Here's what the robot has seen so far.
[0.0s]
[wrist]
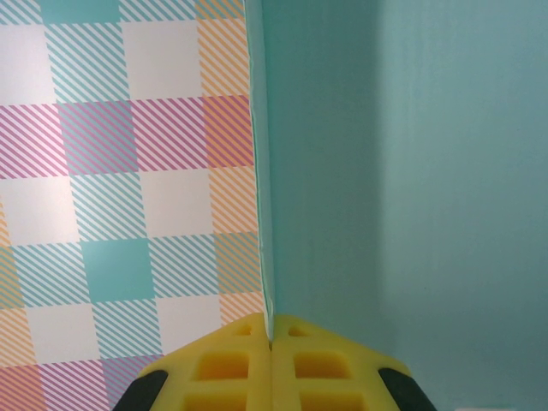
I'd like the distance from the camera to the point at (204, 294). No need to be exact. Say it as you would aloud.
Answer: forty-seven centimetres
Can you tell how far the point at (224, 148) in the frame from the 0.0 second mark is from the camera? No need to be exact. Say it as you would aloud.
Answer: forty-three centimetres
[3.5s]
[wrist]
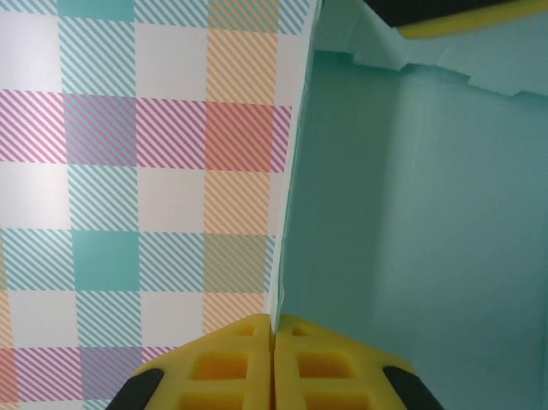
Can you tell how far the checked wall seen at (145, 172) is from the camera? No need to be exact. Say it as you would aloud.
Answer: forty-four centimetres
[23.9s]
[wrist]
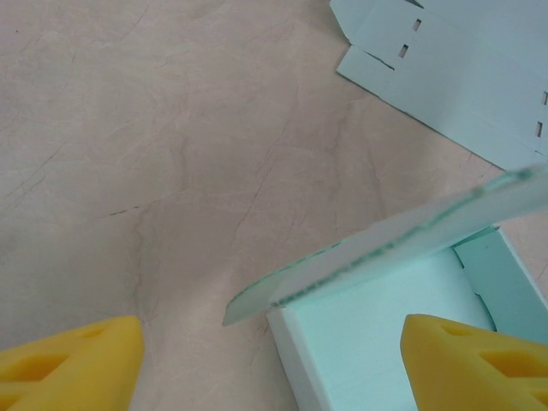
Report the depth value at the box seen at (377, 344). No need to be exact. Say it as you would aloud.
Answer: twenty-one centimetres
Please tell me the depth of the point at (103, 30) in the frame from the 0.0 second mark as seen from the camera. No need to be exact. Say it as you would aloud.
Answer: thirty-nine centimetres
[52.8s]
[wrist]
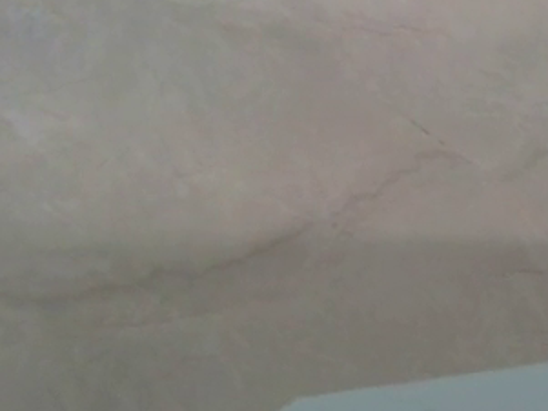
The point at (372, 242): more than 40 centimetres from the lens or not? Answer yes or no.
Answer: no
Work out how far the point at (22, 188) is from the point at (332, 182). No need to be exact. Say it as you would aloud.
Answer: eleven centimetres
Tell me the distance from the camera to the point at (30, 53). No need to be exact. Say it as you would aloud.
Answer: twenty-eight centimetres
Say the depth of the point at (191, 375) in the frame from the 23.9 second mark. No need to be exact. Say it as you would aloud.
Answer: eighteen centimetres
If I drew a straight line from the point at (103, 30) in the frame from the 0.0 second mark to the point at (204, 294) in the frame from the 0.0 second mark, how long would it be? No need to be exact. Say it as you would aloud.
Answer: thirty-five centimetres
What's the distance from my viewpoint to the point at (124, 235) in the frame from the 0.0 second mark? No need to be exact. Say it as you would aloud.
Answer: forty-four centimetres
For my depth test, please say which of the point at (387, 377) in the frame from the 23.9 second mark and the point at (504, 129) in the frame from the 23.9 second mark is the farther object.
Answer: the point at (504, 129) in the frame from the 23.9 second mark
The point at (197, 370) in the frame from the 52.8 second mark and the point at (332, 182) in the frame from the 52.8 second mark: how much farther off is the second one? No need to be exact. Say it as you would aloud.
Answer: five centimetres
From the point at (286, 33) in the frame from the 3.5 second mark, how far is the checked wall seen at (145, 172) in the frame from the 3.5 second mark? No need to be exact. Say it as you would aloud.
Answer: twenty-five centimetres
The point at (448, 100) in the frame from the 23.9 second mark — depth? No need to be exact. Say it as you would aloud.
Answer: thirty centimetres
